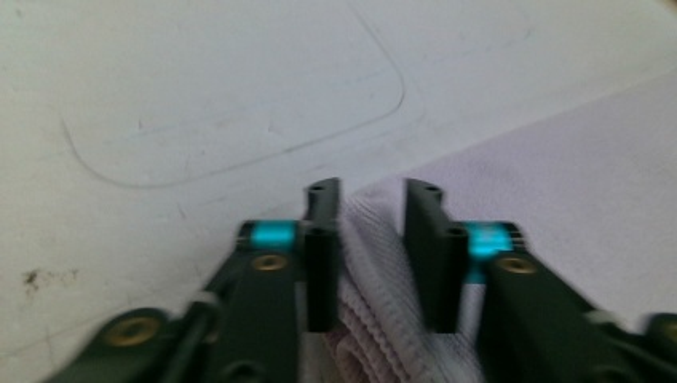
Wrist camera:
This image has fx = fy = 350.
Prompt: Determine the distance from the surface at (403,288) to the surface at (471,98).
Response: around 5.1 in

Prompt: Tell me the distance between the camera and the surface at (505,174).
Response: around 6.4 in

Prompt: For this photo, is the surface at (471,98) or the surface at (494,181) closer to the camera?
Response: the surface at (494,181)

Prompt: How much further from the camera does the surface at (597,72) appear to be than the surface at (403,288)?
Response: around 5.6 in

